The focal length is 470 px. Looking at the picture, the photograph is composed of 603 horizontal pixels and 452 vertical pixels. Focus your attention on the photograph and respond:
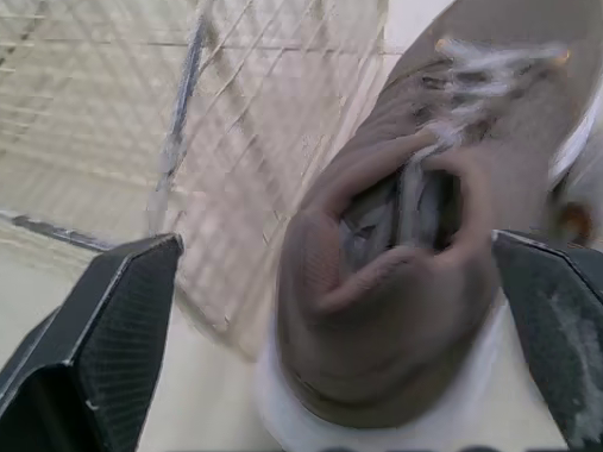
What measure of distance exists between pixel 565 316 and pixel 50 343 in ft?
0.26

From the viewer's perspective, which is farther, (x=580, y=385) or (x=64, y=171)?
(x=64, y=171)

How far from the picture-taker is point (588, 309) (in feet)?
0.23

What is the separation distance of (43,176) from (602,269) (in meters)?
0.34

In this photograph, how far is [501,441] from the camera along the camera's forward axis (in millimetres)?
160

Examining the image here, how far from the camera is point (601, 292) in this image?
0.07 meters

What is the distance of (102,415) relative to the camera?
0.06 meters

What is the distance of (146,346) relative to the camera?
8.1 cm

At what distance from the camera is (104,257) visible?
0.261 ft

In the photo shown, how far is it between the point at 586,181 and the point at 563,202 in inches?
0.45

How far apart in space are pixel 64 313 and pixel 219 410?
0.496 feet

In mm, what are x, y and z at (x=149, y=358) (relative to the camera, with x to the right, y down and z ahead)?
(-27, 24, 82)

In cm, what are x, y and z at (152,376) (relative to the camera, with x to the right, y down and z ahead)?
(-2.7, 2.7, 8.3)

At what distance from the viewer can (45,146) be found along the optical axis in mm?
333

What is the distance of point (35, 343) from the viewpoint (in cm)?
6.1

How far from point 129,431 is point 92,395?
0.044ft

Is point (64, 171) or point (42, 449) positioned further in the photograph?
point (64, 171)

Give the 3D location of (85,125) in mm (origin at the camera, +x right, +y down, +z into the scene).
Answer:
(-158, -73, 338)

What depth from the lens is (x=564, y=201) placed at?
17.3cm
